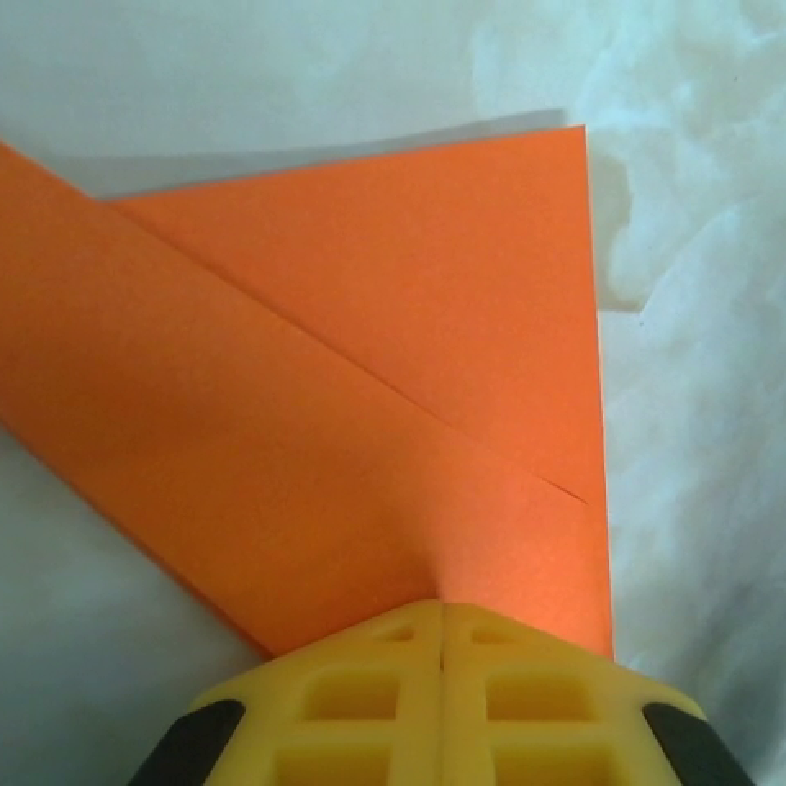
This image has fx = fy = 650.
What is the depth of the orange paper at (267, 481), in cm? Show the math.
True span ≈ 5.4 cm
Opposite edges: (267, 176), (267, 649)
Span in pixels = 649 - 176 = 473 px
Distance from the camera = focal length × true span / span in pixels = 650 × 5.4 / 473 = 7.4 cm
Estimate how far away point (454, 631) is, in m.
0.080
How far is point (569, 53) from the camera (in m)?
0.087
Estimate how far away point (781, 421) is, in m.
0.150
